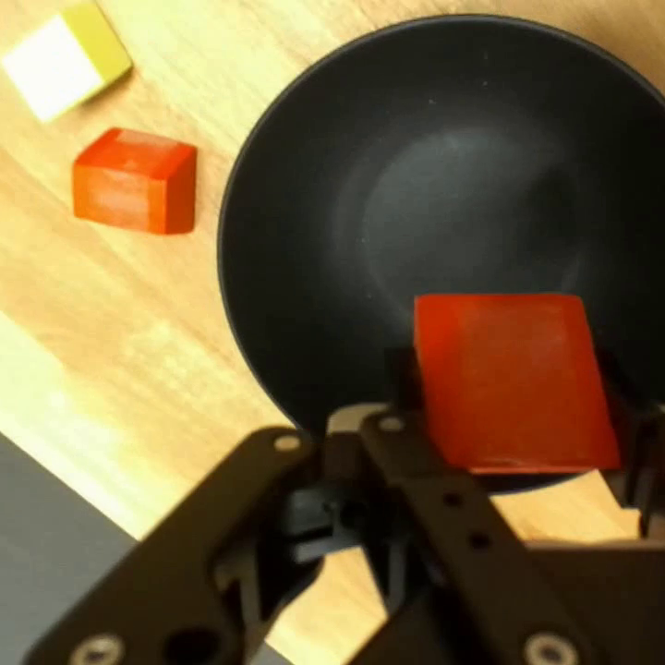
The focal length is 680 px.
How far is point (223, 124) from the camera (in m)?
0.287
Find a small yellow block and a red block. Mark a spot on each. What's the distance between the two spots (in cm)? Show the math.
Small yellow block: pixel (66, 63), depth ≈ 25.8 cm
Red block: pixel (517, 414), depth ≈ 14.3 cm
Difference across the image ≈ 19.2 cm
Depth difference = 25.8 - 14.3 = 11.5 cm
Distance = sqrt(difference across the image^2 + depth difference^2) = sqrt(19.2^2 + 11.5^2) = 22.4 cm
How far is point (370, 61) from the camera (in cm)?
21.4
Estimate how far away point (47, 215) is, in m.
0.321
